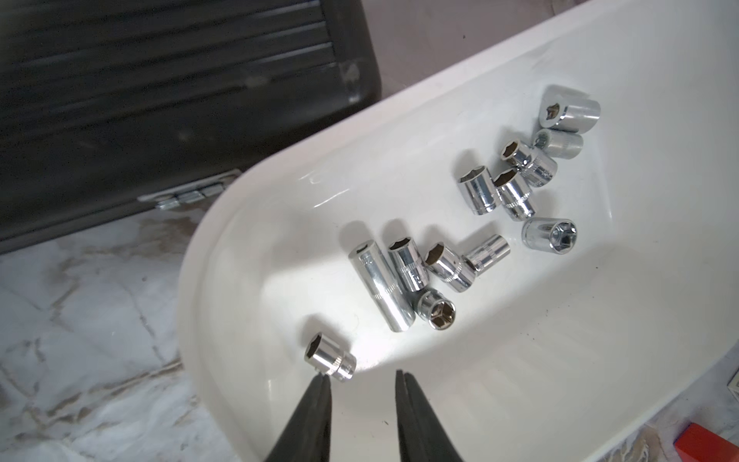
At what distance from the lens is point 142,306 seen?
0.415ft

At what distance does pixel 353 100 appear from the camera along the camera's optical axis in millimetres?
75

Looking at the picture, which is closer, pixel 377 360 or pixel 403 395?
pixel 403 395

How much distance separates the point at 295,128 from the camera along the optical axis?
74mm

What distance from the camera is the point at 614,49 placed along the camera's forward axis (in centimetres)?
12.7

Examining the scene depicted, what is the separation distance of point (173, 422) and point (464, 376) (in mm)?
168

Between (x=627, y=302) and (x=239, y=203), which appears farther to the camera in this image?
(x=627, y=302)

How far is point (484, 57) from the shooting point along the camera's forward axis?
0.077 metres

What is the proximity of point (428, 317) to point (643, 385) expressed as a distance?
10.9cm

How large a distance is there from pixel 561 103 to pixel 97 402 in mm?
285

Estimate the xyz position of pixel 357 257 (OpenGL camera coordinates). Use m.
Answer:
(-0.004, -0.009, -0.136)

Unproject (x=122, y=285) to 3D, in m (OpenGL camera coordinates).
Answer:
(-0.116, -0.020, -0.124)

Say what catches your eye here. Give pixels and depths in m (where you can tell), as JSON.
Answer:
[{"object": "black case", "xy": [160, 80], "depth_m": 0.065}, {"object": "storage box", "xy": [256, 223]}, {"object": "sockets", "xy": [403, 266], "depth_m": 0.139}]

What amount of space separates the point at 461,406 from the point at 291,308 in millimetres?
114

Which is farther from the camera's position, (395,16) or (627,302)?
(627,302)

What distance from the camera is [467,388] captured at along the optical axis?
16.1 centimetres

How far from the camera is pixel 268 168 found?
0.069 metres

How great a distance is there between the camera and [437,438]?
6.4 cm
